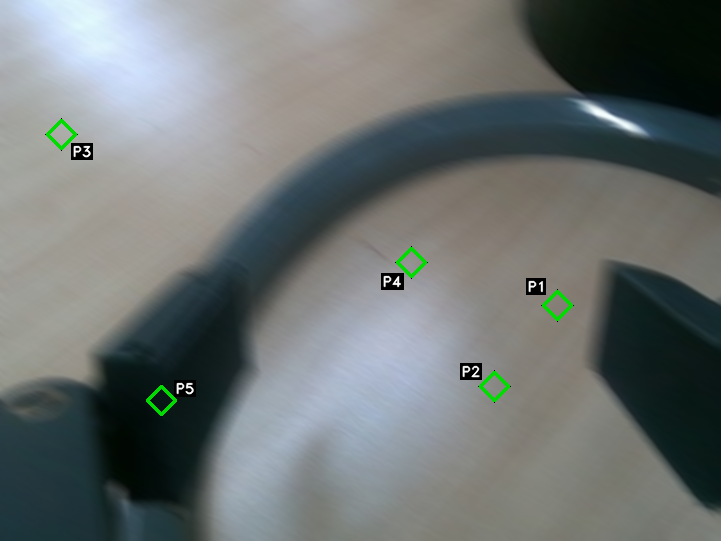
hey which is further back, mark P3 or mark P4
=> mark P3
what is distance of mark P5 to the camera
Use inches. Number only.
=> 2.7
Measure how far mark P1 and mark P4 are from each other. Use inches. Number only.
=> 2.0
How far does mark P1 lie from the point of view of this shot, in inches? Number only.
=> 6.4
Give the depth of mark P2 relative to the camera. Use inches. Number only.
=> 5.9
